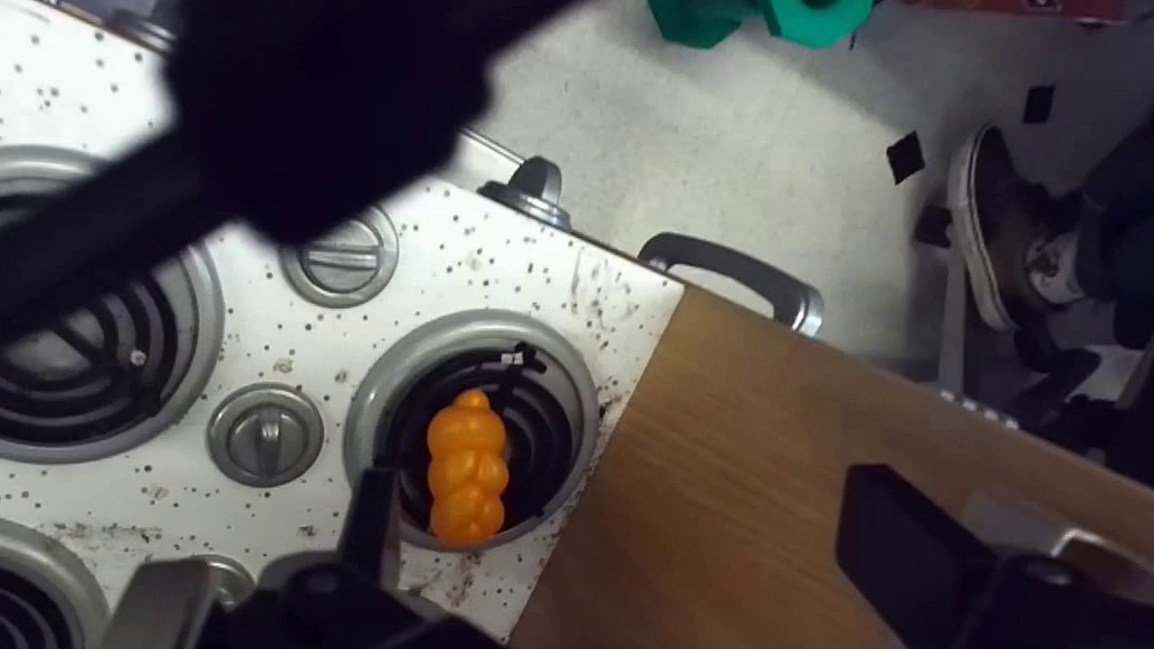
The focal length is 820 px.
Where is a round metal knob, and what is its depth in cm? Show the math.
Pixel: (267, 428)
Endpoints: (208, 435), (322, 435)
Size in the image = 322 − 208 = 114 px
Physical size ≈ 5.2 cm
Distance = focal length × physical size ÷ size in the image = 820 × 5.2 ÷ 114 = 37.4 cm
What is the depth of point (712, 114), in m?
1.06
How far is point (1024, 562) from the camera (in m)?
0.12
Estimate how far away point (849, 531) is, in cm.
15.9
